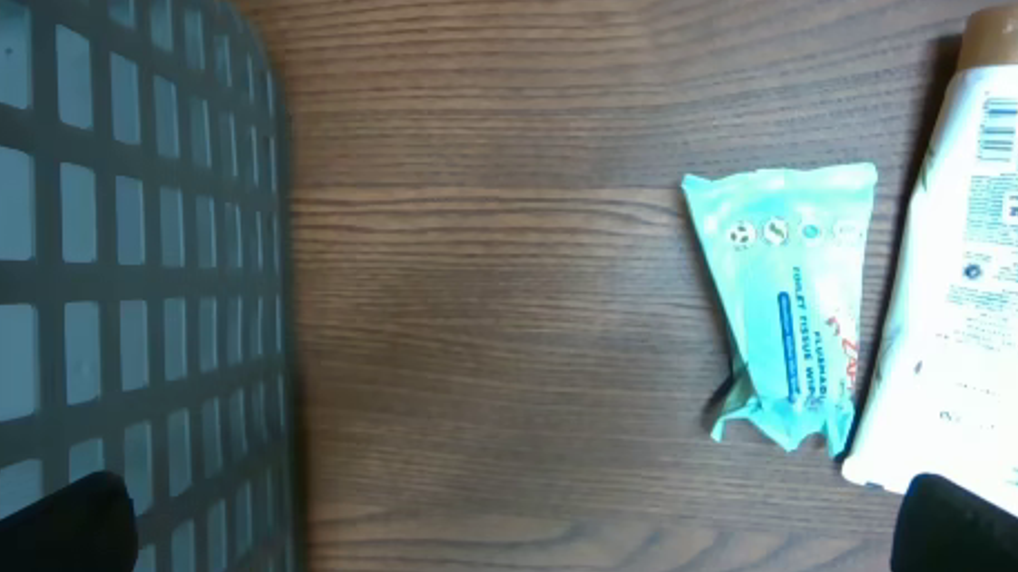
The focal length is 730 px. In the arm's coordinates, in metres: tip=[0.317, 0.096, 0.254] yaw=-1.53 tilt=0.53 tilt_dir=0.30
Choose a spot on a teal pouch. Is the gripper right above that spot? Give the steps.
Teal pouch: pixel (778, 219)
Where the gripper would land: (579, 359)
Error right in the image ≈ 0.088 m
Error up in the image ≈ 0.064 m
Image right, in the arm's axes = (cos(yaw), sin(yaw)) = (cos(-1.53), sin(-1.53)) = (0.041, -0.999)
Image up, in the arm's axes = (-sin(yaw), cos(yaw)) = (0.999, 0.041)
Move = error right * image right + error up * image up = 0.088 * (0.041, -0.999) + 0.064 * (0.999, 0.041) = (0.068, -0.085) m
Target = tip + move = (0.317, 0.096) + (0.068, -0.085) = (0.385, 0.011) m
Distance to move = sqrt(0.068^2 + (-0.085)^2) = 0.109 m
Lined up (within 0.02 m)? 0.109 >= 0.02, so no
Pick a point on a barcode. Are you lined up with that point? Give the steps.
Barcode: pixel (1001, 107)
Where the gripper would land: (579, 359)
Error right in the image ≈ 0.174 m
Error up in the image ≈ 0.109 m
Image right, in the arm's axes = (cos(yaw), sin(yaw)) = (cos(-1.53), sin(-1.53)) = (0.041, -0.999)
Image up, in the arm's axes = (-sin(yaw), cos(yaw)) = (0.999, 0.041)
Move = error right * image right + error up * image up = 0.174 * (0.041, -0.999) + 0.109 * (0.999, 0.041) = (0.116, -0.169) m
Target = tip + move = (0.317, 0.096) + (0.116, -0.169) = (0.433, -0.073) m
Distance to move = sqrt(0.116^2 + (-0.169)^2) = 0.205 m
Lined up (within 0.02 m)? 0.205 >= 0.02, so no
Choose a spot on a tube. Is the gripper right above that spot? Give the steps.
Tube: pixel (952, 423)
Where the gripper would land: (579, 359)
Error right in the image ≈ 0.159 m
Error up in the image ≈ -0.023 m
Image right, in the arm's axes = (cos(yaw), sin(yaw)) = (cos(-1.53), sin(-1.53)) = (0.041, -0.999)
Image up, in the arm's axes = (-sin(yaw), cos(yaw)) = (0.999, 0.041)
Move = error right * image right + error up * image up = 0.159 * (0.041, -0.999) + (-0.023) * (0.999, 0.041) = (-0.016, -0.160) m
Target = tip + move = (0.317, 0.096) + (-0.016, -0.160) = (0.301, -0.064) m
Distance to move = sqrt((-0.016)^2 + (-0.160)^2) = 0.161 m
Lined up (within 0.02 m)? 0.161 >= 0.02, so no
